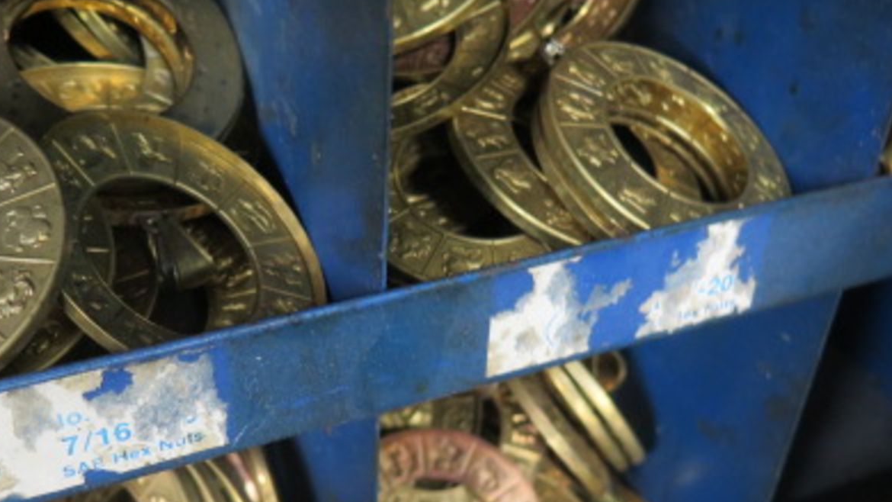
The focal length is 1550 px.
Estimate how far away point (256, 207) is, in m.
0.286
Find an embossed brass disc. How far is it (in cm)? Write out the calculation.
Location: (203, 183)
Edges: (45, 139), (317, 303)
Size in the image = √((317 − 45)² + (303 − 139)²) = 318 px
Real size ≈ 5.8 cm
Depth = focal length × real size ÷ size in the image = 1550 × 5.8 ÷ 318 = 28.3 cm
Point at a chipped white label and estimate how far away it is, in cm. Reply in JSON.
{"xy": [26, 440], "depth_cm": 24.3}
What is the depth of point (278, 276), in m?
0.280
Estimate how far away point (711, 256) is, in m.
0.291
